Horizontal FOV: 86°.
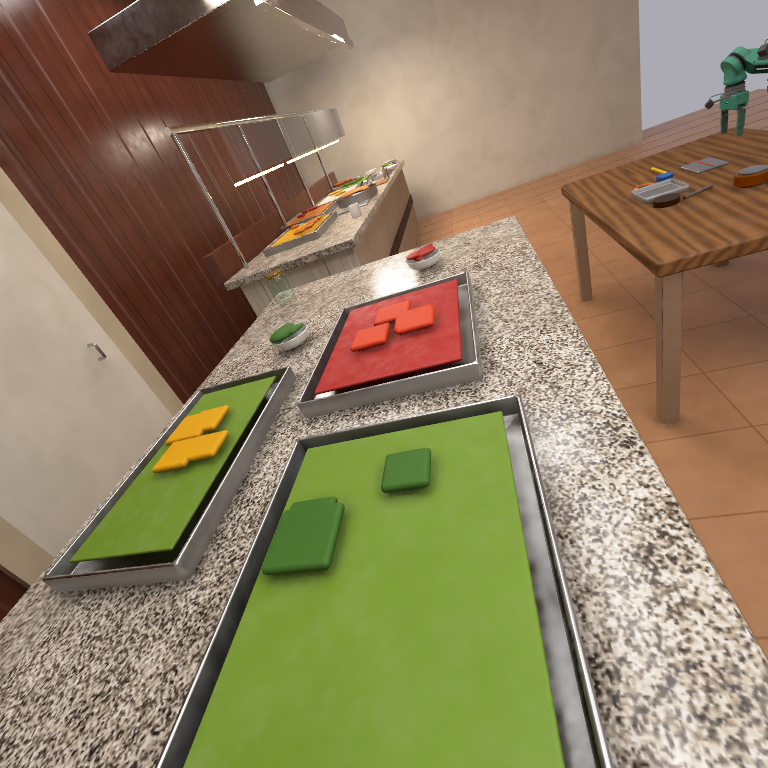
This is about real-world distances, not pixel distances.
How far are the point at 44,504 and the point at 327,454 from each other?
2159 mm

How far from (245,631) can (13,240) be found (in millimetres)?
2779

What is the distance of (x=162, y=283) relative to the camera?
334.4 centimetres

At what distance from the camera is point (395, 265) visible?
6.356 ft

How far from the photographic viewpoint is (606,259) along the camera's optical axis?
3.354 metres

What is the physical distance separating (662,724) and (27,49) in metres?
4.278

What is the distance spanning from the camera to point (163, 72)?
3.356 meters

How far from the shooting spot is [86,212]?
2831 millimetres

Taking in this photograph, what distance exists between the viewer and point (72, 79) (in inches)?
116.59

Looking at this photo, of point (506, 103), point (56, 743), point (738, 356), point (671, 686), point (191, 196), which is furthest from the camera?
point (506, 103)

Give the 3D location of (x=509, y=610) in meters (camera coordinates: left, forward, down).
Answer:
(-0.148, 0.486, 0.267)

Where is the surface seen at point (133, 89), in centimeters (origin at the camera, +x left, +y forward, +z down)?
(214.3, 351.9, -251.9)

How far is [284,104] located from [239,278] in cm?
470.9

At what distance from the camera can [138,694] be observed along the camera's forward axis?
62.0 cm

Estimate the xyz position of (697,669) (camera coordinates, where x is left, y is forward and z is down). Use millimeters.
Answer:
(-322, 422, 293)

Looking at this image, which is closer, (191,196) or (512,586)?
(512,586)

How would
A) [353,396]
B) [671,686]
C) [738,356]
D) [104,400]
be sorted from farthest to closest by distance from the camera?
[104,400], [738,356], [353,396], [671,686]

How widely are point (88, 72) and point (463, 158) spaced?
4.847 m

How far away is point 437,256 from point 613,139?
6.065m

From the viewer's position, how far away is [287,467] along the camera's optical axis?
0.868m

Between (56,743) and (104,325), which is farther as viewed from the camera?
(104,325)

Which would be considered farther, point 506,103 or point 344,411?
point 506,103

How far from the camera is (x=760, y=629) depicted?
1173 mm
